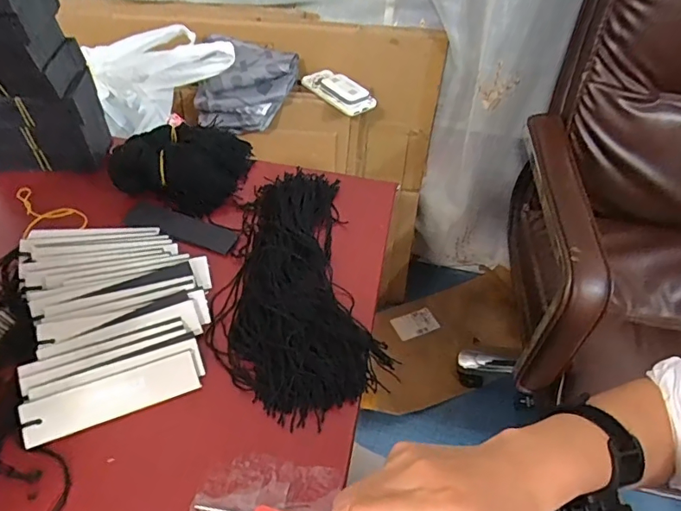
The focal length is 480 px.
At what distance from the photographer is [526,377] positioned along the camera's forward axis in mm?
795

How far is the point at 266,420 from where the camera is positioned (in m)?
0.380

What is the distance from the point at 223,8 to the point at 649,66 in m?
0.835

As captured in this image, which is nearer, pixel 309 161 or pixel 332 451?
pixel 332 451

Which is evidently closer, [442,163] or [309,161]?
[309,161]

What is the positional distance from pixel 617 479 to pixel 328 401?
0.209 meters

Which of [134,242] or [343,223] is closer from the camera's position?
[134,242]

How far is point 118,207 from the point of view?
0.524m

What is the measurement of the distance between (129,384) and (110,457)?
5.4cm

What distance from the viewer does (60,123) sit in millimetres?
528

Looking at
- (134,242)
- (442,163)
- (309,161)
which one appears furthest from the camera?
(442,163)

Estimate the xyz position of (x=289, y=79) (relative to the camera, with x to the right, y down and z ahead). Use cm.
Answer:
(-10.4, -35.6, 98.0)

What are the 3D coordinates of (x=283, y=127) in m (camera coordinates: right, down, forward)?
(-0.124, -0.276, 1.043)

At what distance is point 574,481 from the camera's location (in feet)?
0.980

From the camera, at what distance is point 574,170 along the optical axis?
35.30 inches

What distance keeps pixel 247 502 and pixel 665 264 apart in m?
0.899

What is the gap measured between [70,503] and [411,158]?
0.979 meters

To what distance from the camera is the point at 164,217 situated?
0.519 meters

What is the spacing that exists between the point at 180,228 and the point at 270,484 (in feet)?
0.933

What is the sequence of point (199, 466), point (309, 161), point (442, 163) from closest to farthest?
point (199, 466), point (309, 161), point (442, 163)

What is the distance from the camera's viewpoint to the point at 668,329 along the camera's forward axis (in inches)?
33.78

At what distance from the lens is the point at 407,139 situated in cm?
111.1

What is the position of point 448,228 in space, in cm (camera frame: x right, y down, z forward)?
(28.0, -7.1, 126.2)
